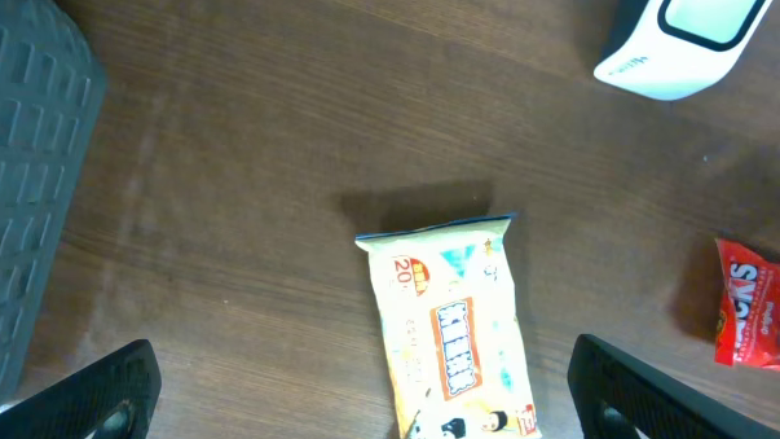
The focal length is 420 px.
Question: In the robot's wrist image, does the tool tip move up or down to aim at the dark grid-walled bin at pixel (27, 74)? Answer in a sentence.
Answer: Go up.

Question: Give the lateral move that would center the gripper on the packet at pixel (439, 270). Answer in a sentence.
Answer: My estimate is 2.3 inches right.

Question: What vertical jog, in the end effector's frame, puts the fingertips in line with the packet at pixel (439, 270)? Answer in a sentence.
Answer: In gripper coordinates, the vertical correction needed to align with the packet at pixel (439, 270) is 4.8 inches down.

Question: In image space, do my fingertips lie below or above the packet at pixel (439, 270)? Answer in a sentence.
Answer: In the camera image, the fingertips are below the packet at pixel (439, 270).

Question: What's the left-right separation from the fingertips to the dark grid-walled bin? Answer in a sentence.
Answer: It comes to 7.7 inches left.

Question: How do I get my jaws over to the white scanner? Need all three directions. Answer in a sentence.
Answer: It needs 10.0 inches right, 2.5 inches up and 11.6 inches forward.

